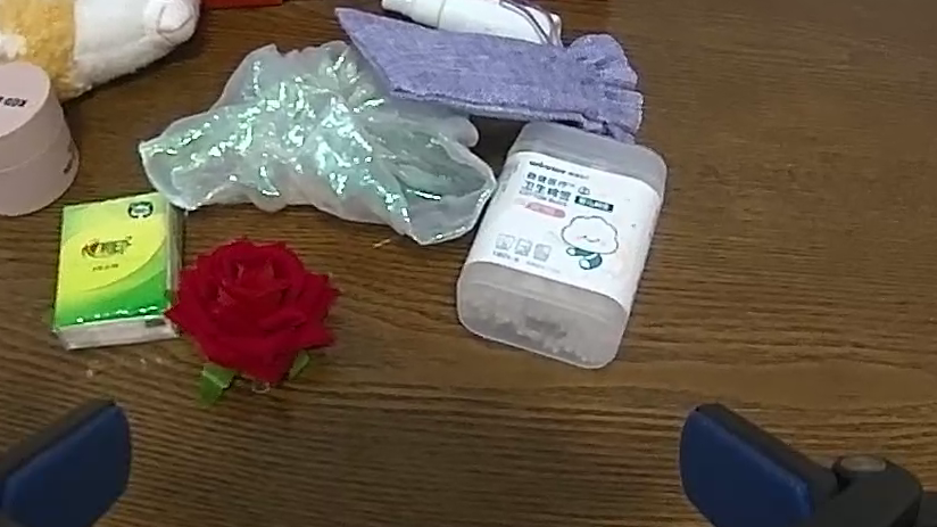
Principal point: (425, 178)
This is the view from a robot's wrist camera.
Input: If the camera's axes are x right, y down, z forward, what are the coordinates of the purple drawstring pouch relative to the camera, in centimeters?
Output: (3.2, -5.7, 33.1)
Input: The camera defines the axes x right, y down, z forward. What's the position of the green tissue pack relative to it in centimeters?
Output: (-11.6, 2.5, 32.6)
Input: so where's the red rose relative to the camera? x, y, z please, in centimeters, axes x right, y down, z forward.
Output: (-5.6, 3.3, 30.5)
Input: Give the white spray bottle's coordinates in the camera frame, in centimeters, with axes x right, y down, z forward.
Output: (2.7, -10.5, 43.1)
